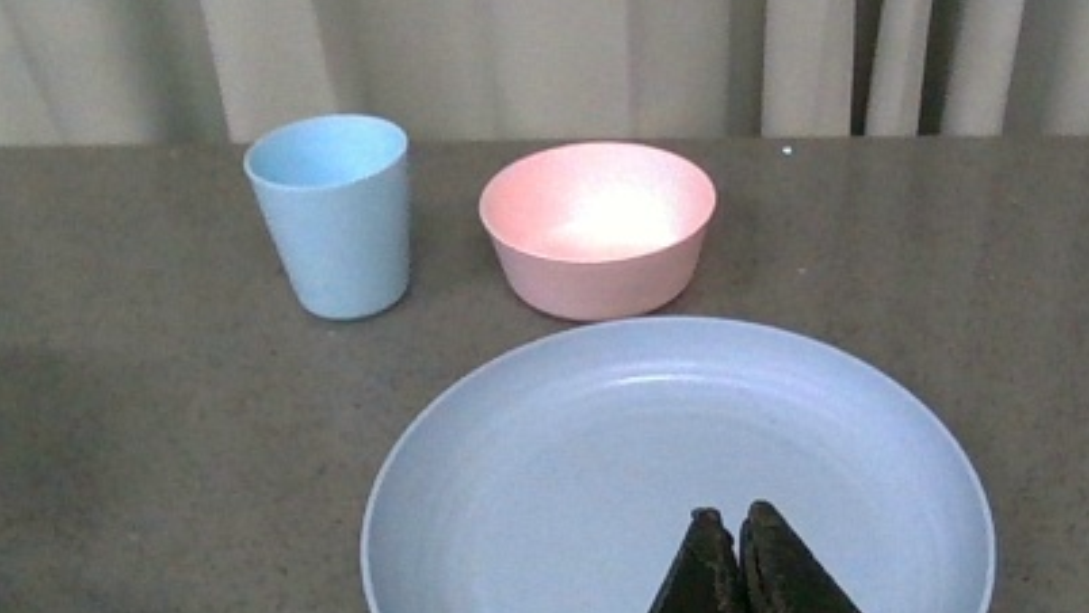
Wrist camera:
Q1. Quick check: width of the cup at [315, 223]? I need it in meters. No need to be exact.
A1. 0.07

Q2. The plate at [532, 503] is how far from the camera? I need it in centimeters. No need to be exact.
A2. 42

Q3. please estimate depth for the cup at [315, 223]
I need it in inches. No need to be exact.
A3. 20

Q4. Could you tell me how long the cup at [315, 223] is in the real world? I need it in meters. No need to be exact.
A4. 0.10

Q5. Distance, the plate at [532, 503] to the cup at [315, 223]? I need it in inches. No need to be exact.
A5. 7

